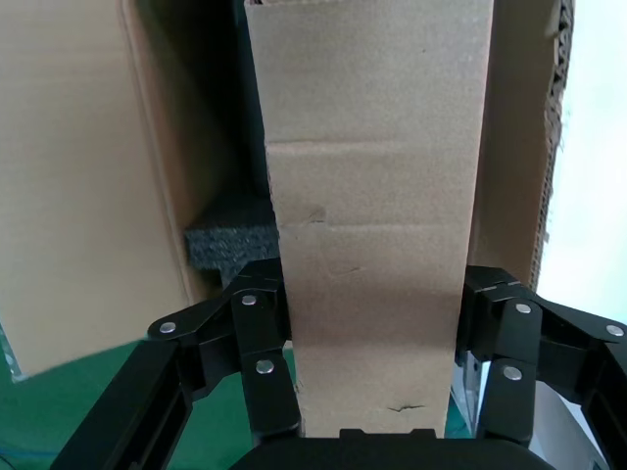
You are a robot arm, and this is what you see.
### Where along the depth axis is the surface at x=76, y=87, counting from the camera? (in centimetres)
That's 31.6 cm.

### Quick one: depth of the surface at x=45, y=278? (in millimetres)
The depth is 348 mm.

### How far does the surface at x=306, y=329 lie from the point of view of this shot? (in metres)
The camera is 0.135 m from the surface at x=306, y=329.

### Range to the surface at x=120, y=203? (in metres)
Approximately 0.361 m.

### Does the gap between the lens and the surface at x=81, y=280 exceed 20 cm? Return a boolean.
true

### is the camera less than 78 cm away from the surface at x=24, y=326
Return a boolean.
true

